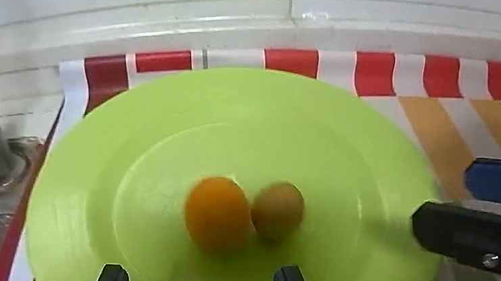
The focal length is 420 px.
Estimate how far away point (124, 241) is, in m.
0.206
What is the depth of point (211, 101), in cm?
27.4
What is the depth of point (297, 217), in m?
0.195
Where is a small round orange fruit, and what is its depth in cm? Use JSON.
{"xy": [216, 216], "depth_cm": 18.4}
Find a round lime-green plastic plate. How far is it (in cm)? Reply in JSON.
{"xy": [341, 144], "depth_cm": 24.3}
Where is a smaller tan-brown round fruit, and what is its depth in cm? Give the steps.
Location: (276, 208)
Edge pixels: (253, 225), (303, 198)
Span in the image = √((303 - 253)² + (225 - 198)²) = 57 px
Real span ≈ 2.7 cm
Distance = focal length · real span / span in the image = 420 · 2.7 / 57 = 19.9 cm
